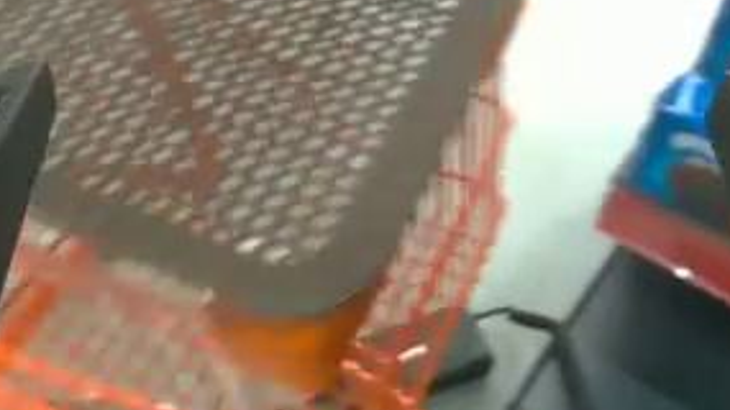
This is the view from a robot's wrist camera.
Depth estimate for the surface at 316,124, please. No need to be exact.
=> Depth: 15 inches.
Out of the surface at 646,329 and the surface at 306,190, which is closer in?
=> The surface at 306,190.
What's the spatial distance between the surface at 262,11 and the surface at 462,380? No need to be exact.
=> Somewhere around 31 inches.
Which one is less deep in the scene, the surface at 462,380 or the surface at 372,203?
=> The surface at 372,203 is closer to the camera.
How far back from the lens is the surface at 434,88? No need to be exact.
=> Looks like 11 inches.
